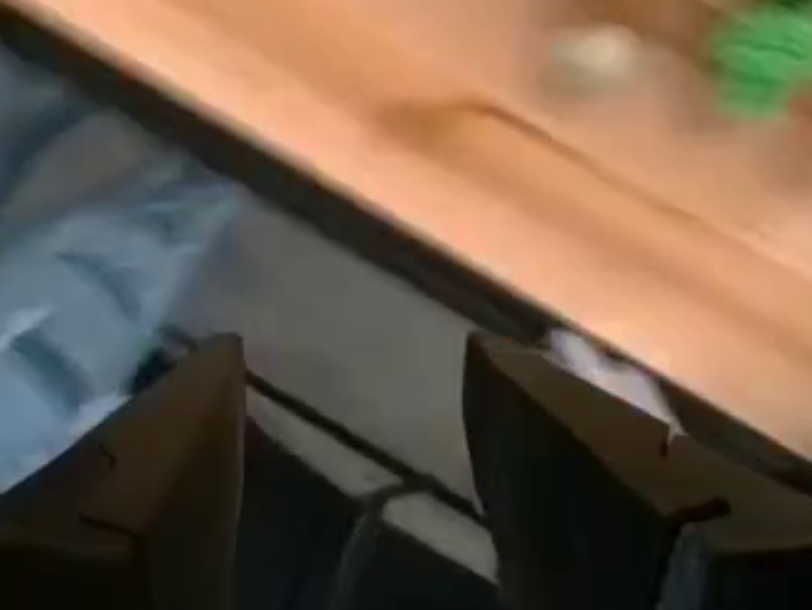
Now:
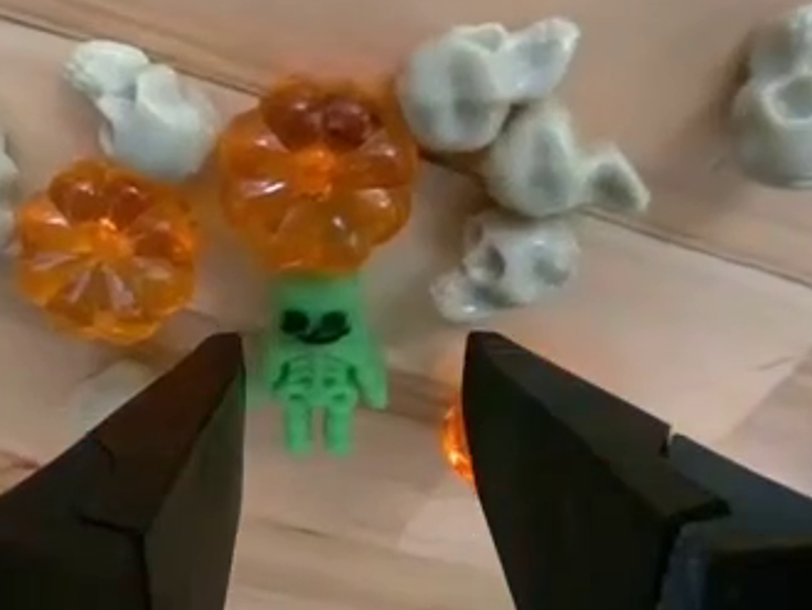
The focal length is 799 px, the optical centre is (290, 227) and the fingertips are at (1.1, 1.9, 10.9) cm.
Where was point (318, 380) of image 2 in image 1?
[776, 46]
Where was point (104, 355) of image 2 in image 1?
[598, 14]
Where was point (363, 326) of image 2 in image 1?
out of view
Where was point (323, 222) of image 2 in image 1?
out of view
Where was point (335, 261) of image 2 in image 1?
out of view
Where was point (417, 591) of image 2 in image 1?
[757, 297]
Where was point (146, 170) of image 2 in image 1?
out of view
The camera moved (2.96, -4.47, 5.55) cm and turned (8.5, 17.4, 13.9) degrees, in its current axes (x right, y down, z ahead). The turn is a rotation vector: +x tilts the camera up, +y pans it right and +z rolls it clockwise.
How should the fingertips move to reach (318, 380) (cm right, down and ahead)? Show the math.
In image 1: (776, 46)
Lens distortion: small
With the camera's turn undone = (776, 46) rotated by (-8.5, -17.4, -13.9) degrees = (447, 112)
Disparity in y = 112 - 380 = -268 px
Pixels from centre = 112 - 227 = -115 px
Depth = (focal length · move down - pixels from centre · move ahead) / disparity = (799 · (-4.47) - (-115) · 5.55) / (-268) = (-3571.53 - (-638.25)) / (-268) = -2933.28 / (-268) = 10.9 cm
Right of the camera = (x - centre x) · depth / focal length = (318 - 290) · 10.9 / 799 = 0.4 cm
Down from the camera = (y - centre y) · depth / focal length = (380 - 227) · 10.9 / 799 = 2.1 cm
From the fingertips = (right, down, depth) - fingertips = (0.4, 2.1, 10.9) - (1.1, 1.9, 10.9) = (-0.7, 0.2, 0.0) cm
Is that point where the fingertips would close? yes
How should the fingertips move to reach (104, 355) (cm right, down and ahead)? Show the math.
In image 1: (598, 14)
Lens distortion: small
With the camera's turn undone = (598, 14) rotated by (-8.5, -17.4, -13.9) degrees = (298, 112)
Disparity in y = 112 - 355 = -243 px
Pixels from centre = 112 - 227 = -115 px
Depth = (focal length · move down - pixels from centre · move ahead) / disparity = (799 · (-4.47) - (-115) · 5.55) / (-243) = (-3571.53 - (-638.25)) / (-243) = -2933.28 / (-243) = 12.1 cm
Right of the camera = (x - centre x) · depth / focal length = (104 - 290) · 12.1 / 799 = -2.8 cm
Down from the camera = (y - centre y) · depth / focal length = (355 - 227) · 12.1 / 799 = 1.9 cm
From the fingertips = (right, down, depth) - fingertips = (-2.8, 1.9, 12.1) - (1.1, 1.9, 10.9) = (-3.9, 0.0, 1.2) cm
Is that point where the fingertips would close? maybe
